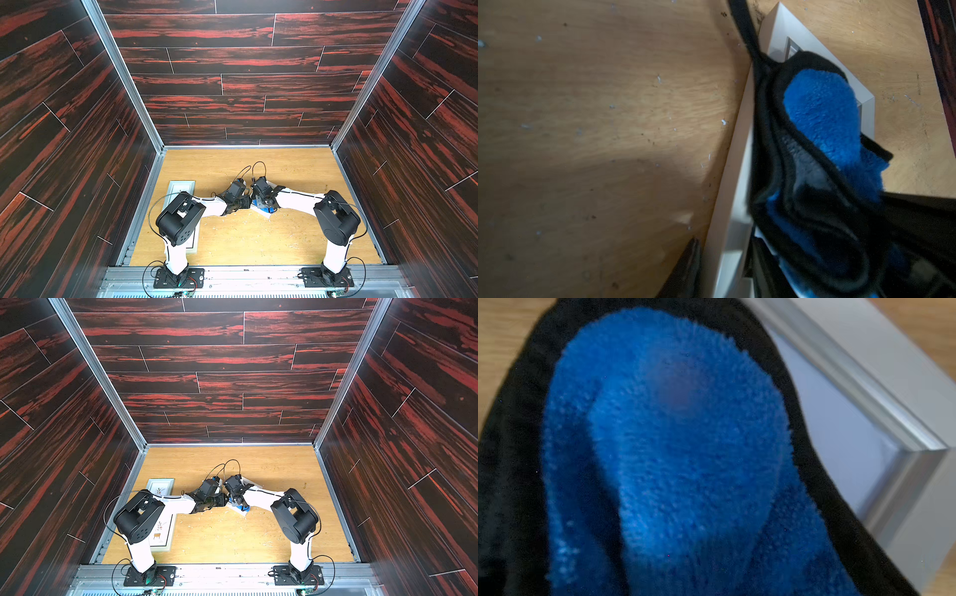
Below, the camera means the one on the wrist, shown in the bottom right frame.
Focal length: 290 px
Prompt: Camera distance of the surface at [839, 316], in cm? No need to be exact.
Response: 12 centimeters

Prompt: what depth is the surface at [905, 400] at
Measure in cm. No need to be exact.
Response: 12 centimeters

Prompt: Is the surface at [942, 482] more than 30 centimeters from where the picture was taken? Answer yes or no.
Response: no

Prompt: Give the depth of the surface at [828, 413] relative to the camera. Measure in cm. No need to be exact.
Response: 13 centimeters

